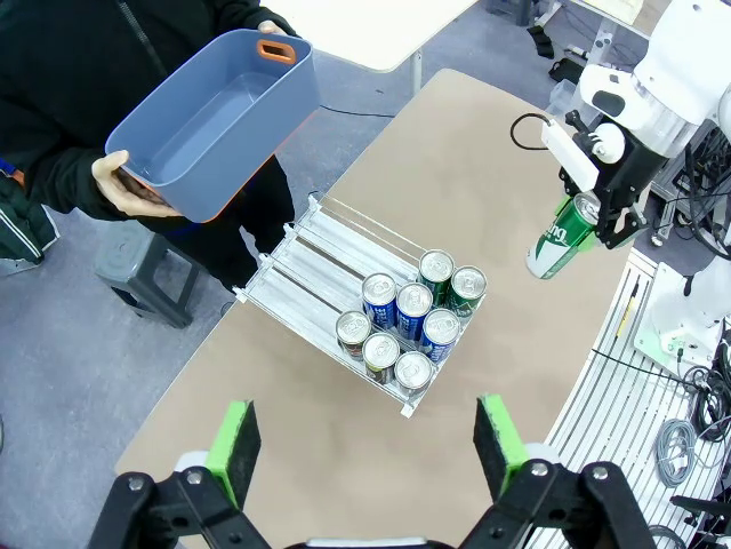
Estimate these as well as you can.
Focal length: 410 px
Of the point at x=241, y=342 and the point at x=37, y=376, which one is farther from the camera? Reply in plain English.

Of the point at x=37, y=376 and the point at x=241, y=342, the camera is farther from the point at x=37, y=376.

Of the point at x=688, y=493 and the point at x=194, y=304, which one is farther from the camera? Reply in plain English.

Of the point at x=194, y=304 and the point at x=688, y=493, the camera is farther from the point at x=194, y=304.

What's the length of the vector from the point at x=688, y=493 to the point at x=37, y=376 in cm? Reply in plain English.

Straight-line distance, the point at x=688, y=493 to the point at x=37, y=376: 263.5 cm.

